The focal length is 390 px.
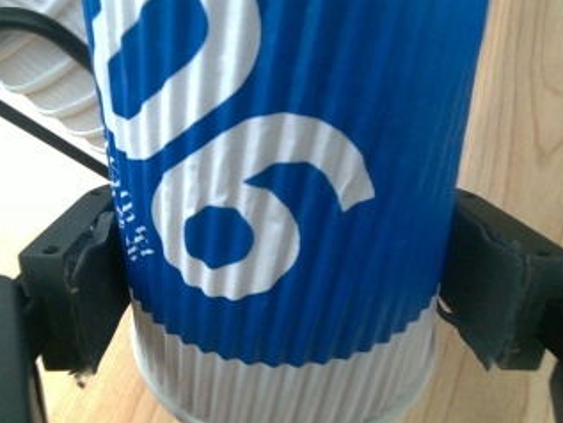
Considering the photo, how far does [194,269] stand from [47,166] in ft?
1.005

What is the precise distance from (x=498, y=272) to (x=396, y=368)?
0.085 ft

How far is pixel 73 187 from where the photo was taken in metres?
0.276

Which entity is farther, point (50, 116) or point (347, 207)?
point (50, 116)

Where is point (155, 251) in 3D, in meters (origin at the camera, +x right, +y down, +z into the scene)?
(-0.022, 0.007, 0.066)

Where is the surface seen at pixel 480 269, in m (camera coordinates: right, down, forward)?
(0.038, 0.011, 0.076)

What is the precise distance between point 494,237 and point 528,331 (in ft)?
0.055

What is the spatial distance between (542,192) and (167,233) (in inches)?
5.53

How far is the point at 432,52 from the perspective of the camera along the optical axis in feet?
0.168

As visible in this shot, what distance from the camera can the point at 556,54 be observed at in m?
0.165

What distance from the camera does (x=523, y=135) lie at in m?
0.157

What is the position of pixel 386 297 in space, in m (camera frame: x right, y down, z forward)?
(0.018, 0.015, 0.067)

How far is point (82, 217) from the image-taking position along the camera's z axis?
77mm

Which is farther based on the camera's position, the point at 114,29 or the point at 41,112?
the point at 41,112

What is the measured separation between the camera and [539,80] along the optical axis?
0.164 meters

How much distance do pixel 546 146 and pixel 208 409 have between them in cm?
15.1

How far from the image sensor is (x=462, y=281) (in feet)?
0.268

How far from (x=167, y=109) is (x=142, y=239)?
2.5 cm

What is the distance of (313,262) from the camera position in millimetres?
61

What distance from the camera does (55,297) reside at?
65 millimetres

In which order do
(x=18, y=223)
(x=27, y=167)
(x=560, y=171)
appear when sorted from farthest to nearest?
(x=27, y=167)
(x=18, y=223)
(x=560, y=171)

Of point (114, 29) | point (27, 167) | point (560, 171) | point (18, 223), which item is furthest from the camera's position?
point (27, 167)

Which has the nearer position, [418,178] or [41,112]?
[418,178]
